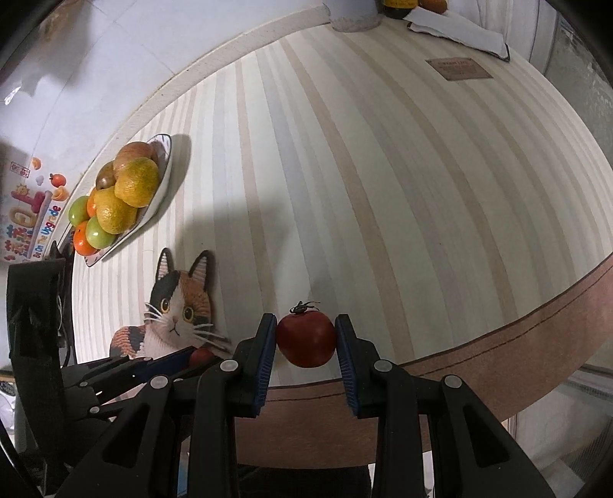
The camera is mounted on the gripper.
Prompt: Roughly how far is point (177, 93) from point (239, 288) in the actual scene? A rough figure will do. Tell me briefly.
Response: Roughly 41cm in a straight line.

Prompt: Roughly how far is point (251, 433) from point (398, 167) in the actual scene? A rough figure will do. Tell me briefly.
Response: Roughly 25cm in a straight line.

Prompt: Roughly how far is point (282, 126) from point (185, 195) in the actual scene? A rough figure will do. Tell me briefly.
Response: Roughly 13cm in a straight line.

Prompt: Which of these two is further from the camera: point (239, 288), point (177, 93)? Answer in a sentence.
Response: Point (177, 93) is deeper.

